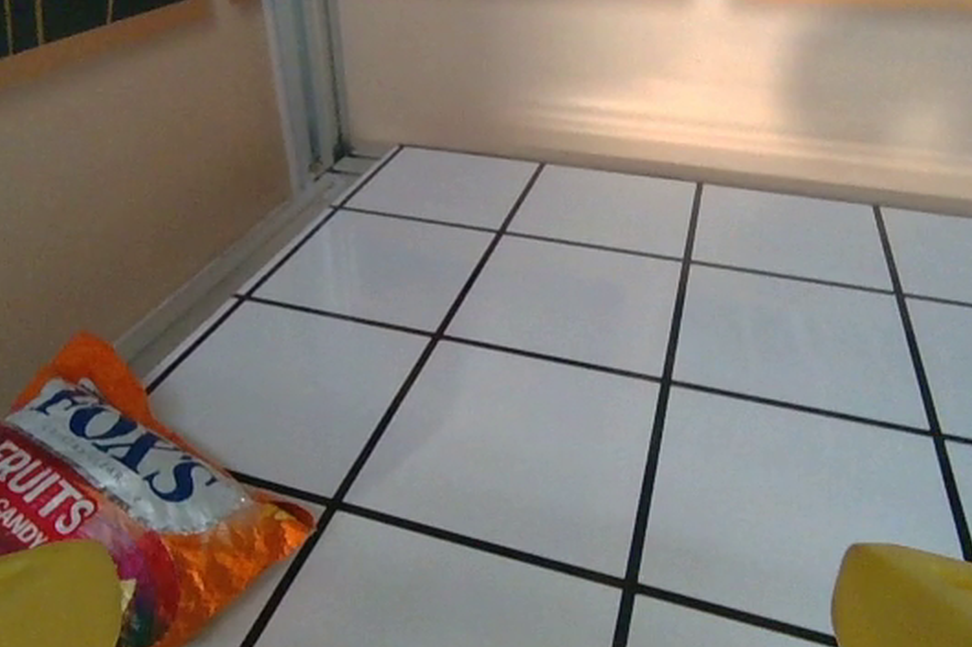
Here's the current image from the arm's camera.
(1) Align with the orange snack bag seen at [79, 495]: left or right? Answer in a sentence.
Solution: The lateral correction needed for the orange snack bag seen at [79, 495] is to the left.
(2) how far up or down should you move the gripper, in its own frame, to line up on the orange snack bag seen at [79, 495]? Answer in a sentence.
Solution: The gripper's vertical error to the orange snack bag seen at [79, 495], expressed in its own frame, is 6.6 centimetres down.
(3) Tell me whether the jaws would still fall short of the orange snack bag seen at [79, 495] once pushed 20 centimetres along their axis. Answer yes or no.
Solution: no
